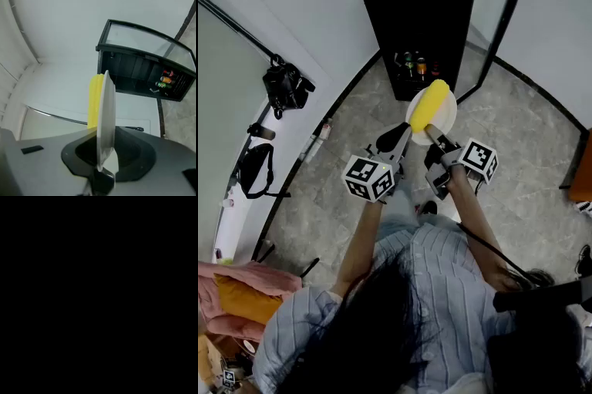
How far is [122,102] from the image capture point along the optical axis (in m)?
1.061

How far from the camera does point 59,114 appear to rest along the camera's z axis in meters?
1.069

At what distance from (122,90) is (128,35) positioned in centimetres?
55.5

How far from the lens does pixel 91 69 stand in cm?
136.9

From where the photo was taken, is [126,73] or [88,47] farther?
[88,47]

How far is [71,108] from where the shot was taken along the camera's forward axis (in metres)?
1.083

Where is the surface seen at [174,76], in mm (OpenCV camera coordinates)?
(811, -221, 500)

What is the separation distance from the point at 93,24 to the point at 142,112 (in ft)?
4.828

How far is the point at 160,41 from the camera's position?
469mm

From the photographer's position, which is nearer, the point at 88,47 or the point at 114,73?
the point at 114,73

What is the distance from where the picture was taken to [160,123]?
2.802 feet

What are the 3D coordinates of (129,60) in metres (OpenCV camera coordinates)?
(0.350, -0.435, 0.725)

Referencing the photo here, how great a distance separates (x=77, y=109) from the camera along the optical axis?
3.520 ft

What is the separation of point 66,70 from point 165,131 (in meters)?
2.063

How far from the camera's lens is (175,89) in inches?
23.13

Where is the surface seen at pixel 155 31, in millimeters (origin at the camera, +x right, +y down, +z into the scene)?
(540, -654, 408)

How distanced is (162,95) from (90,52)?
1283 millimetres

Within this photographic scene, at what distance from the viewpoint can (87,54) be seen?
1.211 m

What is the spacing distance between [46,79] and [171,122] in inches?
90.68

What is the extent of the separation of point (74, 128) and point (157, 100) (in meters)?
1.467

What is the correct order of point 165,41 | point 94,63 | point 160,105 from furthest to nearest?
point 94,63 > point 160,105 > point 165,41

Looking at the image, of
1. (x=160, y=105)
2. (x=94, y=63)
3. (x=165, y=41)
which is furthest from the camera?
(x=94, y=63)
